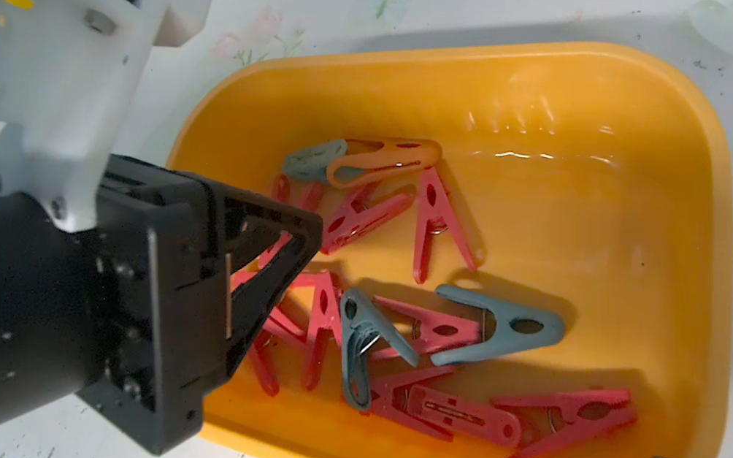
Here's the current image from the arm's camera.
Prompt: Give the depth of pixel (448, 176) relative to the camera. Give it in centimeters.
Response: Approximately 26.6 cm

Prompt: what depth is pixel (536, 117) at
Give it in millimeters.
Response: Approximately 230 mm

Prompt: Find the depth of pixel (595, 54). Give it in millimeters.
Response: Approximately 190 mm

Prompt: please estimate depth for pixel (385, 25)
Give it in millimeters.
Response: Approximately 323 mm

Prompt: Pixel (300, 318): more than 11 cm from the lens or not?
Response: Yes

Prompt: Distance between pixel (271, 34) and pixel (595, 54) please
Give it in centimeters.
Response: Approximately 24.8 cm

